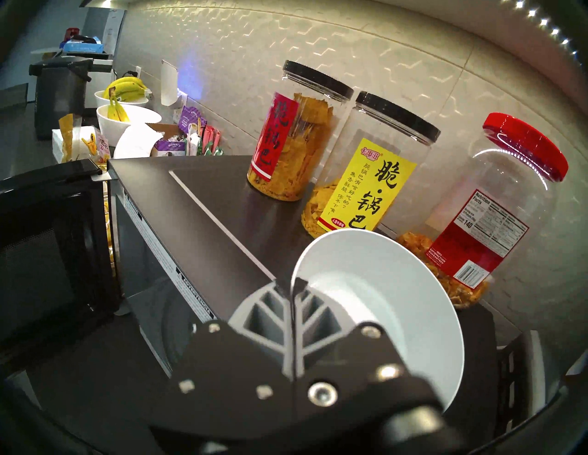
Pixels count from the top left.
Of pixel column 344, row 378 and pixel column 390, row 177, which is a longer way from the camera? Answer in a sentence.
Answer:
Of pixel column 344, row 378 and pixel column 390, row 177, the more remote from the camera is pixel column 390, row 177.
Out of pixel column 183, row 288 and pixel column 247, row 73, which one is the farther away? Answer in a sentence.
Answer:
Of pixel column 183, row 288 and pixel column 247, row 73, the more remote from the camera is pixel column 247, row 73.
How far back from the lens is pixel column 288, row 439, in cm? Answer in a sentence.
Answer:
Pixel column 288, row 439 appears at a camera distance of 4.0 cm.
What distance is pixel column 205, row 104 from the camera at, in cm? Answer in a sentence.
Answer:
The depth at pixel column 205, row 104 is 67.1 cm.
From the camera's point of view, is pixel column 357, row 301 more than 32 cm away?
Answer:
No.
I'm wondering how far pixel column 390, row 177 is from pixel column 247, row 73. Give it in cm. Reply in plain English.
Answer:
Straight-line distance, pixel column 247, row 73 to pixel column 390, row 177: 51.5 cm.
